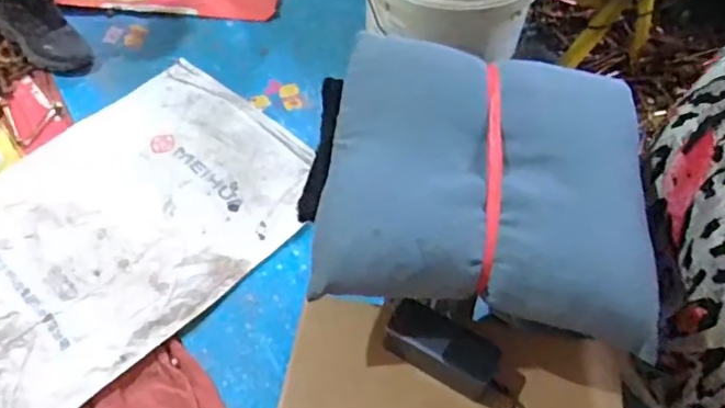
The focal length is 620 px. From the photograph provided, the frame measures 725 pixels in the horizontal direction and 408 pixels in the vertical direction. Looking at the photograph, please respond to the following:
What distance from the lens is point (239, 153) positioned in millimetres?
1196

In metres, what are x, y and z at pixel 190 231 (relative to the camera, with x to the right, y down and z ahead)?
(-0.301, 0.049, 1.080)

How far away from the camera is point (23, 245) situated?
1.04m

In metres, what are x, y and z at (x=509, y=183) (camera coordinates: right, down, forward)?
(0.164, -0.023, 0.692)

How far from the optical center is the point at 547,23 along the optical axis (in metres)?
1.40

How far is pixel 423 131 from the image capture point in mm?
724

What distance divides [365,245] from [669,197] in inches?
15.47

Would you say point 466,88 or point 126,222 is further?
point 126,222

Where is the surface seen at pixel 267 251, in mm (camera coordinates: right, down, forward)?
(-164, 82, 1061)

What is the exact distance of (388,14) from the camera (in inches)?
39.34

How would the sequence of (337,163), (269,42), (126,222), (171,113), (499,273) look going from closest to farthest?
(499,273), (337,163), (126,222), (171,113), (269,42)

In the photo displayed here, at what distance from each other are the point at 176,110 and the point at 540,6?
83.7 cm

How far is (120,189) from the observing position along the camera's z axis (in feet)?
3.71

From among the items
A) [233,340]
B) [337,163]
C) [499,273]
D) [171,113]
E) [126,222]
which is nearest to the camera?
[499,273]

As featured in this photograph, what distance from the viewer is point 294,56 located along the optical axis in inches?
53.83

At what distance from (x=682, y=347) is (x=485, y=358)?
273mm

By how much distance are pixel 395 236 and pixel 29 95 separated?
988 mm

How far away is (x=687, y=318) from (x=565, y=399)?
8.05 inches

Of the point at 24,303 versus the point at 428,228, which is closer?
the point at 428,228

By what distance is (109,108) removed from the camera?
1258 mm

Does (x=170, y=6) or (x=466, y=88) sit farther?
(x=170, y=6)

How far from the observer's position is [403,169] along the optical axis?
0.69 meters

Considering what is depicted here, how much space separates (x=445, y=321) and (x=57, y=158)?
0.84 meters
